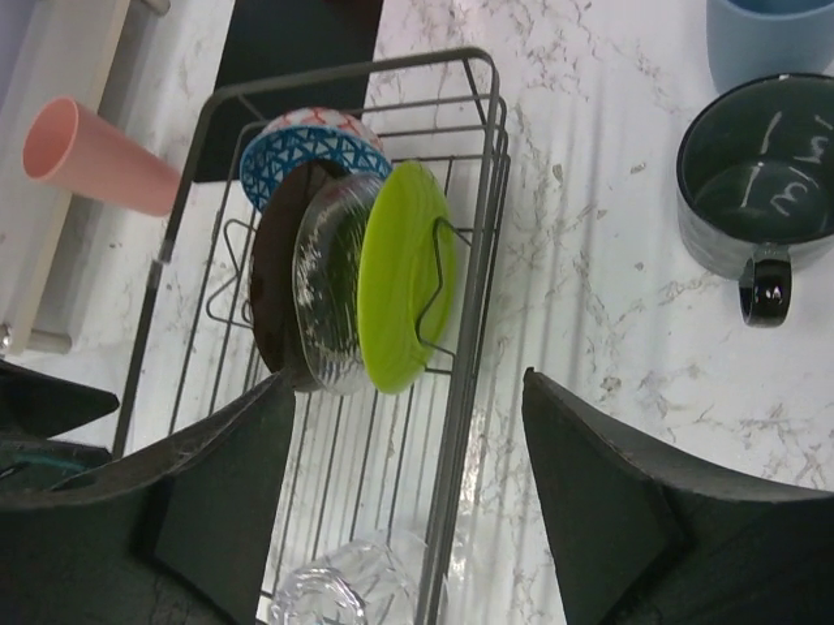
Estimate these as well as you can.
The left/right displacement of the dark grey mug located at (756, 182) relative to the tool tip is 8.6 inches right.
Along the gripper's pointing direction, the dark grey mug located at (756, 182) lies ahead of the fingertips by 7.4 inches.
